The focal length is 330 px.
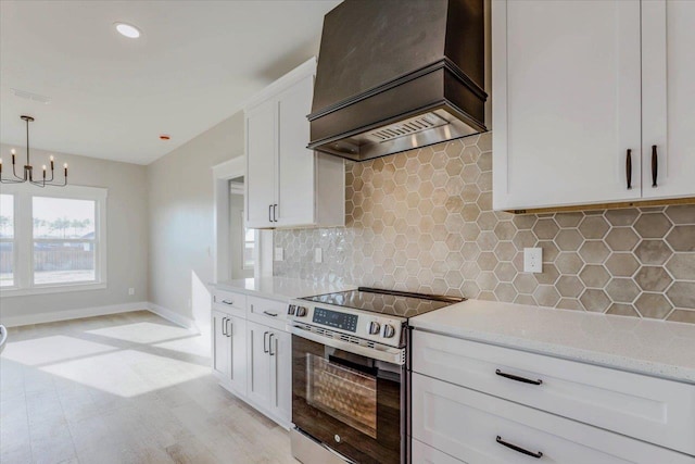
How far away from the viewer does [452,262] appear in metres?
1.91

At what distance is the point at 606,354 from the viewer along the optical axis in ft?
3.24

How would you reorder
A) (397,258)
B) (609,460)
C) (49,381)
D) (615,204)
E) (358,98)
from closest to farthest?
(609,460) < (615,204) < (358,98) < (397,258) < (49,381)

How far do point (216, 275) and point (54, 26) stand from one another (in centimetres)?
272

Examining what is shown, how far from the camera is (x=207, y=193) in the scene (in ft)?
14.4

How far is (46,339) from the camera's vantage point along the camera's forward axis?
14.1ft

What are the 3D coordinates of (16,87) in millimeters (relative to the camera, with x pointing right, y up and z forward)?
(-3069, 1340, 3064)

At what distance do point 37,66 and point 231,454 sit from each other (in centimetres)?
338

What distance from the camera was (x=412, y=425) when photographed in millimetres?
1438

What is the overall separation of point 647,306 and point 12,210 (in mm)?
7318

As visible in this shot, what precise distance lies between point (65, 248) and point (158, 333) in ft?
8.30

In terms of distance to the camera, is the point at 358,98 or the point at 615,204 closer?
the point at 615,204

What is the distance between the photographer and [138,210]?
6.22 m

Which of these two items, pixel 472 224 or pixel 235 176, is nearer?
pixel 472 224

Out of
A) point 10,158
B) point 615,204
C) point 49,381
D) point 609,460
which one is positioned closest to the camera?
point 609,460

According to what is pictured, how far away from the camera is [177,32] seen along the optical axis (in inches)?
91.4

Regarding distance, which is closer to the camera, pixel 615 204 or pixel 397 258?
pixel 615 204

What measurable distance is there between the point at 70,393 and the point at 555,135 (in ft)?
13.0

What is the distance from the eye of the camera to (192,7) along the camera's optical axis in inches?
81.7

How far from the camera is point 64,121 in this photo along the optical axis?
395cm

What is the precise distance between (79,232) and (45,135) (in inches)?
72.2

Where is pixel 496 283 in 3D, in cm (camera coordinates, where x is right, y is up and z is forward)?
(79, -27, 175)

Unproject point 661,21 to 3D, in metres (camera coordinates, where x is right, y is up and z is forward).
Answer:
(1.04, 0.70, 1.09)
